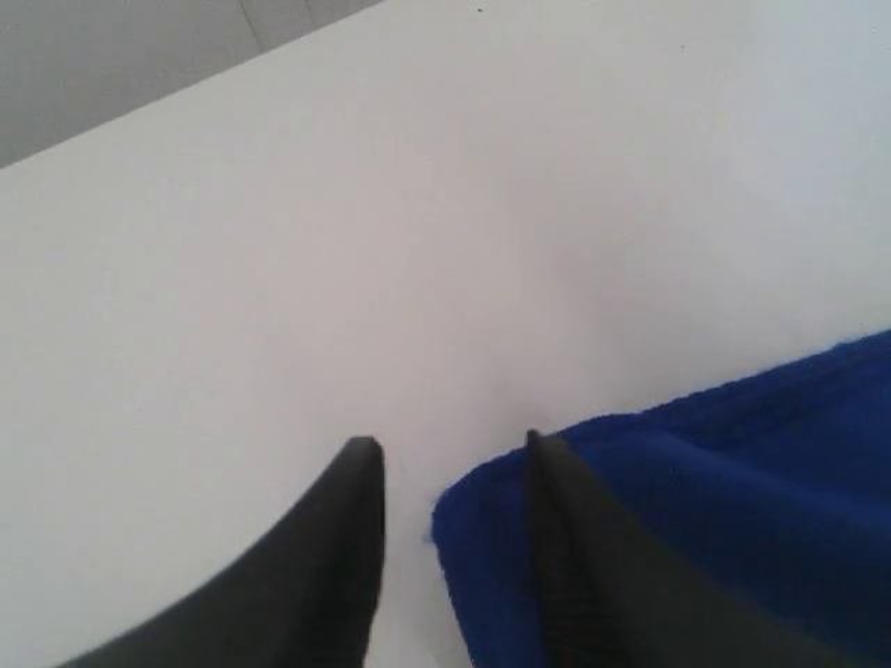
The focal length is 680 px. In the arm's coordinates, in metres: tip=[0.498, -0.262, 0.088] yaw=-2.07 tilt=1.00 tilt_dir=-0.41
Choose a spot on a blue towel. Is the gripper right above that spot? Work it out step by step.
Blue towel: pixel (759, 473)
Spot straight below the gripper: (485, 586)
Error right in the picture ≈ 0.070 m
Error up in the picture ≈ 0.024 m
Picture right, in the arm's axes = (cos(yaw), sin(yaw)) = (cos(-2.07), sin(-2.07)) = (-0.479, -0.878)
Picture up, in the arm's axes = (-sin(yaw), cos(yaw)) = (0.878, -0.479)
Move = error right · picture right + error up · picture up = 0.070 · (-0.479, -0.878) + 0.024 · (0.878, -0.479) = (-0.012, -0.073) m
Target = tip + move = (0.498, -0.262) + (-0.012, -0.073) = (0.486, -0.335) m
Length of the move = √((-0.012)² + (-0.073)²) = 0.074 m
Lined up (within 0.02 m)? 0.074 ≥ 0.02, so no
